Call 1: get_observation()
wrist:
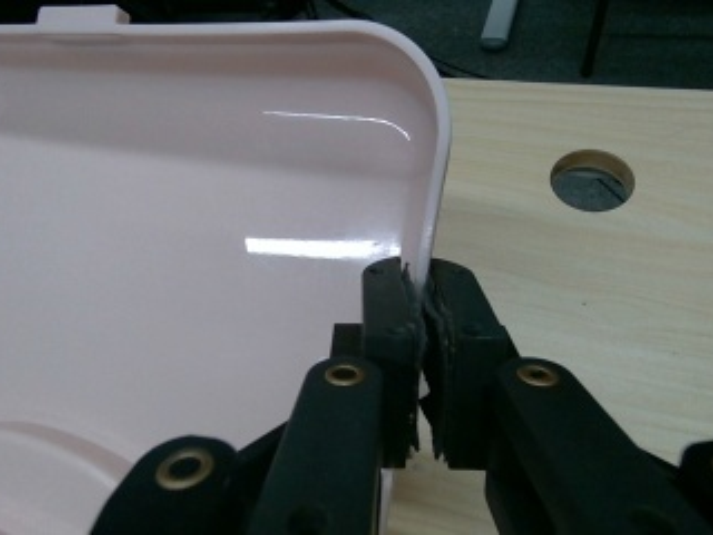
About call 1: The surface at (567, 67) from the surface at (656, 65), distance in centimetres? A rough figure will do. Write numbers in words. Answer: Twenty centimetres.
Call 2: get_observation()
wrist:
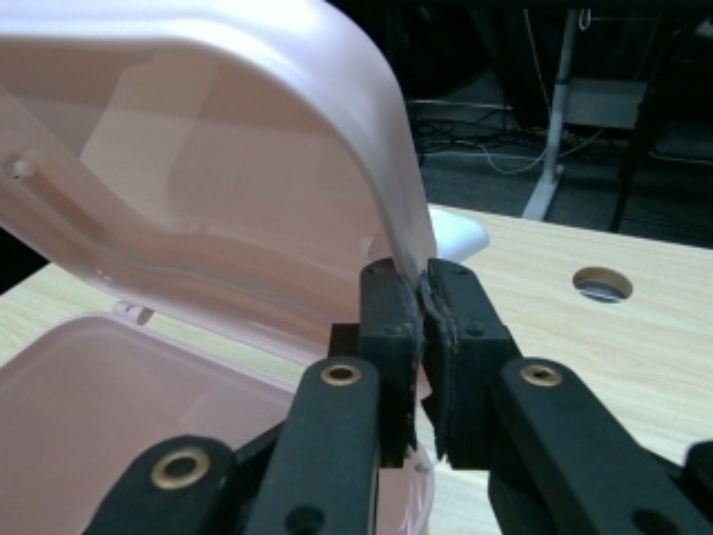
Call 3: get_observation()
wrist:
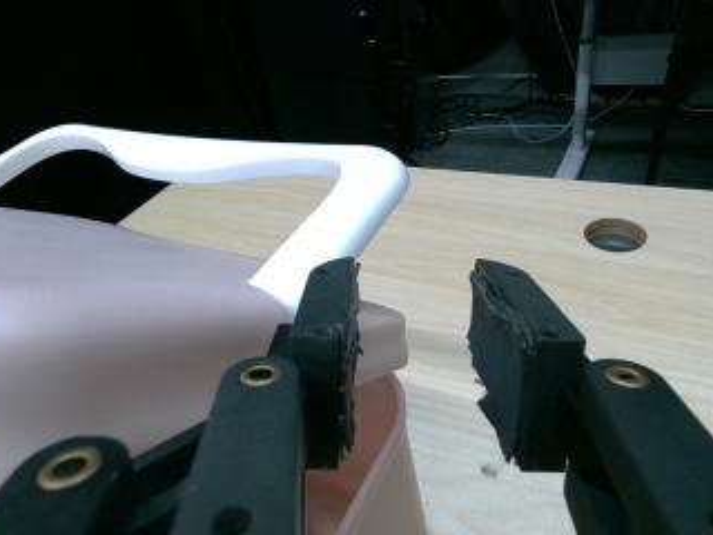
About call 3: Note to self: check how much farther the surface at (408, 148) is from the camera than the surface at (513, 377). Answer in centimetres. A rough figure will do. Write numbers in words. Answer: One hundred seventy-one centimetres.
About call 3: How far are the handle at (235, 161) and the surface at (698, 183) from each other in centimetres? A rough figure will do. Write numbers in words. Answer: One hundred sixty-one centimetres.
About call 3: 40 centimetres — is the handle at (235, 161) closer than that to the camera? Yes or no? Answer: Yes.
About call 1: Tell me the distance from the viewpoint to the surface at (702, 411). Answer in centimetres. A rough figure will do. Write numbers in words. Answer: Twenty-two centimetres.
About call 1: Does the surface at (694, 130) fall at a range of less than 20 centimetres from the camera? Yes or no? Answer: No.
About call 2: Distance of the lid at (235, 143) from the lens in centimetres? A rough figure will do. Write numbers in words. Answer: Sixteen centimetres.
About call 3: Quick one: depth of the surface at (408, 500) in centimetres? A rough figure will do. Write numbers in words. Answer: Twenty centimetres.
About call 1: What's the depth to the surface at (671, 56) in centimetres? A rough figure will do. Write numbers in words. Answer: One hundred twelve centimetres.
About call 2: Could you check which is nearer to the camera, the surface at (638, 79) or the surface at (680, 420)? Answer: The surface at (680, 420).
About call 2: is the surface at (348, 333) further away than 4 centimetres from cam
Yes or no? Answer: Yes.
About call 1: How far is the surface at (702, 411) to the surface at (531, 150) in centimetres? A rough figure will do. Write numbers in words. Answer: Eighteen centimetres.
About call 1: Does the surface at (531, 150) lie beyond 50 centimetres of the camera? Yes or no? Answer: No.
